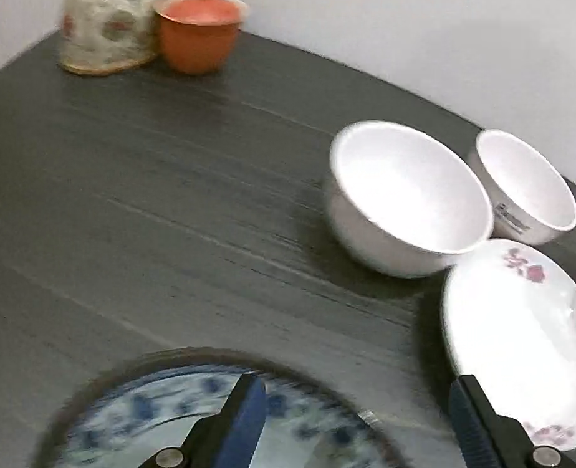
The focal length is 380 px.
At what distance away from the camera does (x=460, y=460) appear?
0.619 feet

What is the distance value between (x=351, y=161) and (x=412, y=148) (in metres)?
0.055

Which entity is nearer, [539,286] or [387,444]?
[387,444]

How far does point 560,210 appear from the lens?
28.9 cm

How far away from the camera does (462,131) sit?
1.361ft

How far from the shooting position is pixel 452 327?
8.38 inches

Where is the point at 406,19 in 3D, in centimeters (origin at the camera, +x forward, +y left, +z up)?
(37.4, -12.1, 24.9)

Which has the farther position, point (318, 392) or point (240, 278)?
point (240, 278)

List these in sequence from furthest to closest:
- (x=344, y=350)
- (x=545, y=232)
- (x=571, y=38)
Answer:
(x=571, y=38)
(x=545, y=232)
(x=344, y=350)

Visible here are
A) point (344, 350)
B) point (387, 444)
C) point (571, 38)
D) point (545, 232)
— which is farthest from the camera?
point (571, 38)

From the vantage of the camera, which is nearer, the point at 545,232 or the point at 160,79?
the point at 545,232

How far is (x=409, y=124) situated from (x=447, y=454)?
324mm

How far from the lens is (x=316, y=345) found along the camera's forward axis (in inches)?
8.70

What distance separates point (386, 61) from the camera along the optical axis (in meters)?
0.420

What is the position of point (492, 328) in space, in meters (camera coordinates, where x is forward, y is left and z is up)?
(0.245, -0.148, -0.068)

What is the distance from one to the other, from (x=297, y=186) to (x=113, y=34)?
0.243 metres

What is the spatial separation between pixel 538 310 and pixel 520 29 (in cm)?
31.0

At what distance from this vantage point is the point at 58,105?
0.304 m

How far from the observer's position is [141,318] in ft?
0.687

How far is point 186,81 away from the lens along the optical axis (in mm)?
354

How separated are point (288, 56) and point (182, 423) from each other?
397 millimetres

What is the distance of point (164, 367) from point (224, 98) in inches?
10.16

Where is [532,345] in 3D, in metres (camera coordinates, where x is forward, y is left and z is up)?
(0.244, -0.187, -0.084)
